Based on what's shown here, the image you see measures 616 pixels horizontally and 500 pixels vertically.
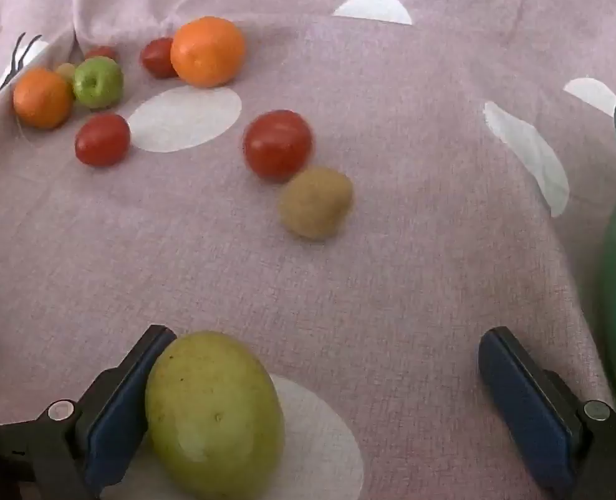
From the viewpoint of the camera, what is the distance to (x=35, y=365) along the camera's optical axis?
0.108 m

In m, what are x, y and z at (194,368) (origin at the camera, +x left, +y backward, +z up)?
(0.026, -0.082, -0.027)

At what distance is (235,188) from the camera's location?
163mm

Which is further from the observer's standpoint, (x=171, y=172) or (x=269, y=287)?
(x=171, y=172)

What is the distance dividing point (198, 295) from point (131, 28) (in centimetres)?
21.3

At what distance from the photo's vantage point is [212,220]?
15.2cm

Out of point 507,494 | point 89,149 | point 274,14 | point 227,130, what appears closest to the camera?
point 507,494

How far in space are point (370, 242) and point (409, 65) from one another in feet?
0.420

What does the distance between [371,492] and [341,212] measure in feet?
0.309

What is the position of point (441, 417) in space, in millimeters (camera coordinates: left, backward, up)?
(-39, -101, -50)

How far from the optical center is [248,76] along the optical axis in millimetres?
222

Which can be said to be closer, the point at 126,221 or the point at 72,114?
the point at 126,221

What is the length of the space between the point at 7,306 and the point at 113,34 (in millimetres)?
204

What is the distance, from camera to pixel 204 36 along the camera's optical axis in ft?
0.650

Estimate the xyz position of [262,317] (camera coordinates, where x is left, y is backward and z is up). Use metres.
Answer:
(0.015, -0.125, -0.023)

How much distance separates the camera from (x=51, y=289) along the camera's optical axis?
0.128 meters

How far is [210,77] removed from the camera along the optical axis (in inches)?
8.28

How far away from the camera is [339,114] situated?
7.62 inches

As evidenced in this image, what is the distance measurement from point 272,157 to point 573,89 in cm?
27.6

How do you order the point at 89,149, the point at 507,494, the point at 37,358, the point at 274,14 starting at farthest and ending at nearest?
the point at 274,14 → the point at 89,149 → the point at 37,358 → the point at 507,494

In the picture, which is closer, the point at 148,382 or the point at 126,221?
the point at 148,382

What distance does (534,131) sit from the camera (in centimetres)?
17.8

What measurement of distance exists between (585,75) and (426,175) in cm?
24.6
